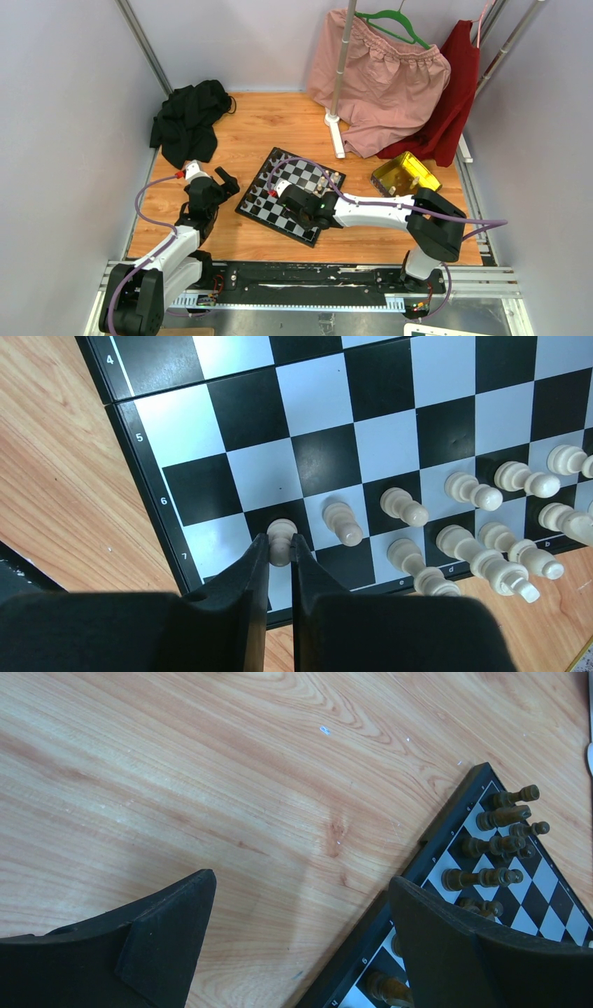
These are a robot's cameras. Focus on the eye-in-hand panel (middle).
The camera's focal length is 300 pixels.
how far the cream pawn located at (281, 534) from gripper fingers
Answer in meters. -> 0.005
